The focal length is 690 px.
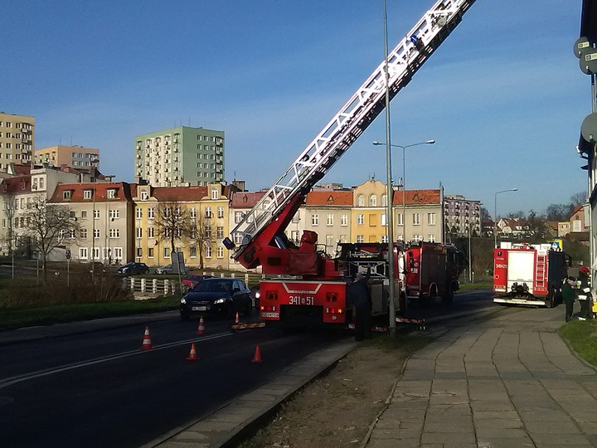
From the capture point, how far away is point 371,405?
948 cm

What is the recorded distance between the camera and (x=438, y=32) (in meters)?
18.6

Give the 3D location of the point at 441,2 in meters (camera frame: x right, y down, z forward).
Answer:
(3.91, -6.07, 18.83)

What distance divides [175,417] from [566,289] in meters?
17.1

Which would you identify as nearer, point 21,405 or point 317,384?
point 21,405

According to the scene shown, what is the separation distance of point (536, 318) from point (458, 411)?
19456mm

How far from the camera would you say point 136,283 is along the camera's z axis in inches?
1978

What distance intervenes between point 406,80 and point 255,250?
21.3 feet

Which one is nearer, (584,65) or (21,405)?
(21,405)

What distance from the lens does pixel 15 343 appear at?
54.6 feet

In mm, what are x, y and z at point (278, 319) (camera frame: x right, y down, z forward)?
(-541, 2550, 18328)

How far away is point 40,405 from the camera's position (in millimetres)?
9008

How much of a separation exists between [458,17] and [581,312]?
11231 millimetres

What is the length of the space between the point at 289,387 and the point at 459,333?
9634mm

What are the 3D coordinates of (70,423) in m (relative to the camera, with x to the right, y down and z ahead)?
(-2.67, 2.33, 8.05)

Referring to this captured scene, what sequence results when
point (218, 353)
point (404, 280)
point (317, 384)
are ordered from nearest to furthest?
point (317, 384)
point (218, 353)
point (404, 280)

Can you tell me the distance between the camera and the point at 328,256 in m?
19.1

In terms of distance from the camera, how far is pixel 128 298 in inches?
1446

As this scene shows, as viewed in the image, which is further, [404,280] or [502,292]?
[502,292]

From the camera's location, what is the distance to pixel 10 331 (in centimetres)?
2005

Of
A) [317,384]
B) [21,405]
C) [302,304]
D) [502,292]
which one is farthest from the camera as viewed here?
[502,292]

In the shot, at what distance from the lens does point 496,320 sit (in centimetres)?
2483

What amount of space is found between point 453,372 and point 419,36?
10365 mm
